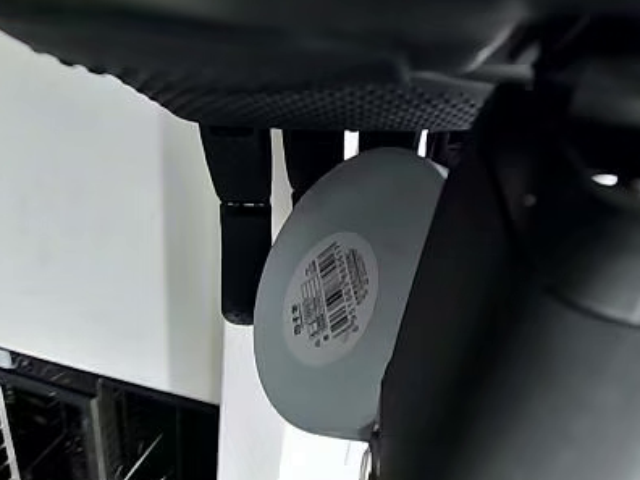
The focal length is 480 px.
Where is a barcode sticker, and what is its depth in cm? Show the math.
Location: (333, 290)
Edge pixels: (309, 364), (353, 232)
Size in the image = √((353 - 309)² + (364 - 232)²) = 139 px
True size ≈ 3.1 cm
Depth = focal length · true size / size in the image = 480 · 3.1 / 139 = 10.7 cm
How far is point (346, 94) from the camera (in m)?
0.080
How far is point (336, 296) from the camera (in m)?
0.104
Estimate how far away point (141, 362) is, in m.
0.310
